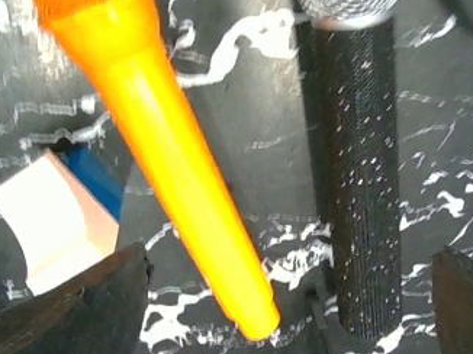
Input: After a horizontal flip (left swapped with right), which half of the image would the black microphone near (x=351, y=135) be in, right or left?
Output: Left.
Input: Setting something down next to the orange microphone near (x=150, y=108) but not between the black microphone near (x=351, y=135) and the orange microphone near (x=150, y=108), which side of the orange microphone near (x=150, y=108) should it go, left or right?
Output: Left.
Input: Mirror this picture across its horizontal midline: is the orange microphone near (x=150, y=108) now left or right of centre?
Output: Left.
